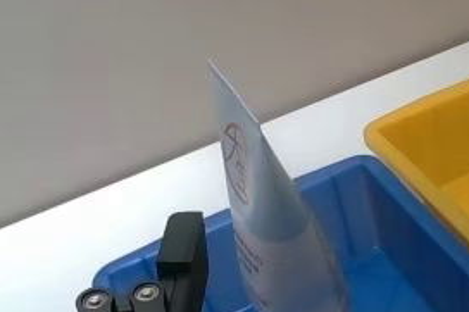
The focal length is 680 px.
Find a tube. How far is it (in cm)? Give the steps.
Pixel: (281, 245)
Endpoints: (234, 236), (305, 204)
Span in the image = sqrt((305 - 234)^2 + (236 - 204)^2) = 78 px
Physical span: about 3.2 cm
Distance from the camera = focal length * physical span / span in the image = 680 * 3.2 / 78 = 27.9 cm
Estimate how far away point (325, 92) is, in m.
0.594
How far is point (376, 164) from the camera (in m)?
0.373
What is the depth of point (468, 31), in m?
0.629
